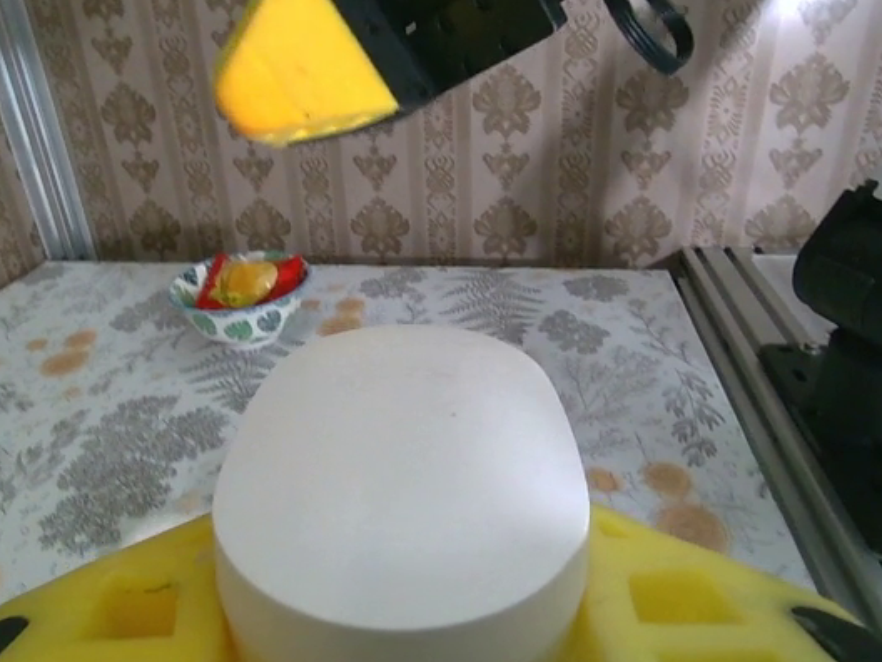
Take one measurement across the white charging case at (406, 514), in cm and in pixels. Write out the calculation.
Actual size ≈ 3.7 cm
Edge pixels: (212, 514), (588, 514)
Size in the image = 588 − 212 = 376 px
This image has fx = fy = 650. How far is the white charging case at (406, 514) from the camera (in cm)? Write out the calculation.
Depth = focal length × actual size ÷ size in the image = 650 × 3.7 ÷ 376 = 6.4 cm
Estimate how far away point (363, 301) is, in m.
0.63
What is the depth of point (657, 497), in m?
0.38
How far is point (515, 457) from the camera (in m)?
0.07
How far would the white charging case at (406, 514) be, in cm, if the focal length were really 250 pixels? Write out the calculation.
Depth = focal length × actual size ÷ size in the image = 250 × 3.7 ÷ 376 = 2.5 cm
